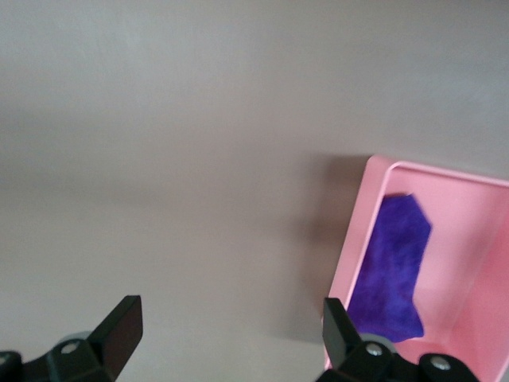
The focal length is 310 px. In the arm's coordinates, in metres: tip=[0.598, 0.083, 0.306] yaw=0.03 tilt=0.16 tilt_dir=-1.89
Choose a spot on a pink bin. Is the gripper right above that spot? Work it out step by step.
Pink bin: pixel (359, 231)
Where the gripper would land: (258, 178)
Offset right in the image: about 0.135 m
Offset up in the image: about -0.058 m
Image right, in the arm's axes = (cos(yaw), sin(yaw)) = (cos(0.03), sin(0.03)) = (1.000, 0.030)
Image up, in the arm's axes = (-sin(yaw), cos(yaw)) = (-0.030, 1.000)
Move = offset right * image right + offset up * image up = 0.135 * (1.000, 0.030) + (-0.058) * (-0.030, 1.000) = (0.137, -0.054) m
New position = tip + move = (0.598, 0.083) + (0.137, -0.054) = (0.735, 0.029) m
Length of the move = sqrt(0.137^2 + (-0.054)^2) = 0.147 m
Lined up (within 0.02 m)? 0.147 >= 0.02, so no
